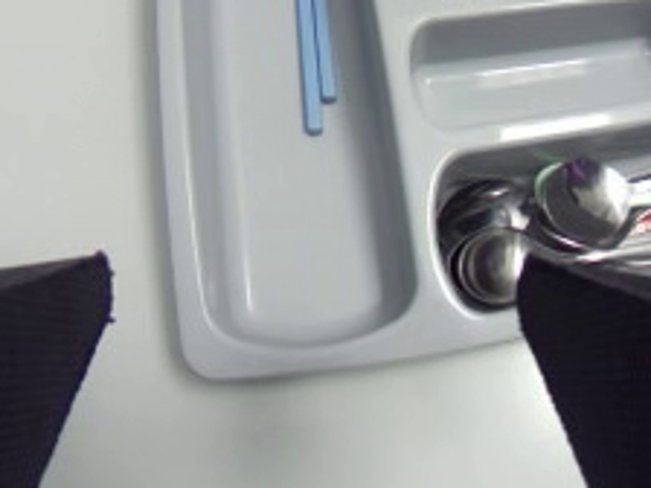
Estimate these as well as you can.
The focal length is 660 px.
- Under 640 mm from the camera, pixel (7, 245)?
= Yes.
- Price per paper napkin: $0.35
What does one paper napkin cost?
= One paper napkin costs $0.35.
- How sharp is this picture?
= The picture is somewhat soft and low in resolution, though the main shapes are still easy to make out.
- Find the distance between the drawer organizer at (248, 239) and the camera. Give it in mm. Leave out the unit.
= 263
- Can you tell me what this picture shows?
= A grey compartment tray on a pale surface holds two blue sticks in one section and shiny metal spoons in another, with dark gripper fingers at the lower left and right.
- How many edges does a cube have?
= A cube has 12 edges.
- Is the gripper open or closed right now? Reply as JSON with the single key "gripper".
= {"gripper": "open"}
